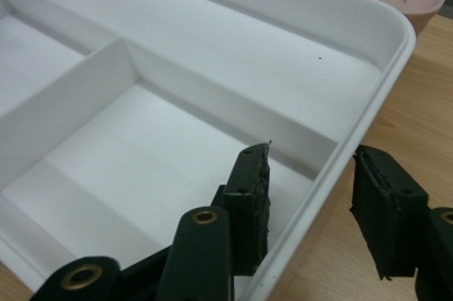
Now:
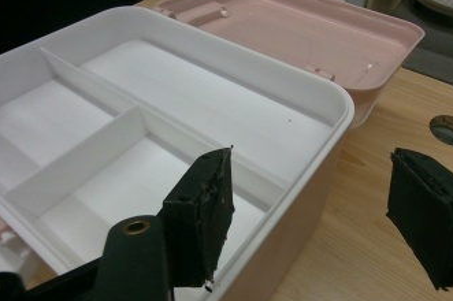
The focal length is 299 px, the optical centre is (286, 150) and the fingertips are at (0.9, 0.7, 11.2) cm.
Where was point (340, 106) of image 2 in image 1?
[394, 35]
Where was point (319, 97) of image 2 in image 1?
[363, 26]
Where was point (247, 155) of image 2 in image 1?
[273, 105]
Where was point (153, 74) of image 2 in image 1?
[139, 7]
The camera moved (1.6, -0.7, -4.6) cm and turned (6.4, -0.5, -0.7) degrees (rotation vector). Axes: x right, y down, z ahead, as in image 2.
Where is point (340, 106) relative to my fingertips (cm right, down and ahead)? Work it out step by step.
Match in image 1: (394, 35)
Lens distortion: small
Without the rotation = (394, 35) rotated by (-6.4, 0.5, 0.7) degrees = (394, 73)
Shift in x = 394 − 340 = 54 px
Pixels from centre = 394 − 286 = 108 px
Depth = (focal length × move right − pixels from centre × move ahead) / shift = (299 × 1.6 − 108 × (-4.6)) / 54 = (478.4 − (-496.8)) / 54 = 975.2 / 54 = 18.1 cm
Right of the camera = (x − centre x) × depth / focal length = (340 − 286) × 18.1 / 299 = 3.3 cm
Down from the camera = (y − centre y) × depth / focal length = (106 − 150) × 18.1 / 299 = -2.7 cm
Offset = (right, down, depth) − fingertips = (3.3, -2.7, 18.1) − (0.9, 0.7, 11.2) = (2.4, -3.4, 6.9) cm
Would the fingertips close on that exact spot? no
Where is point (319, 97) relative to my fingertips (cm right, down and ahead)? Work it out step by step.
Match in image 1: (363, 26)
Lens distortion: small
Without the rotation = (363, 26) rotated by (-6.4, 0.5, 0.7) degrees = (364, 64)
Shift in x = 364 − 319 = 45 px
Pixels from centre = 364 − 286 = 78 px
Depth = (focal length × move right − pixels from centre × move ahead) / shift = (299 × 1.6 − 78 × (-4.6)) / 45 = (478.4 − (-358.8)) / 45 = 837.2 / 45 = 18.6 cm
Right of the camera = (x − centre x) × depth / focal length = (319 − 286) × 18.6 / 299 = 2.1 cm
Down from the camera = (y − centre y) × depth / focal length = (97 − 150) × 18.6 / 299 = -3.3 cm
Offset = (right, down, depth) − fingertips = (2.1, -3.3, 18.6) − (0.9, 0.7, 11.2) = (1.2, -4.0, 7.4) cm
Would the fingertips close on that exact spot? no
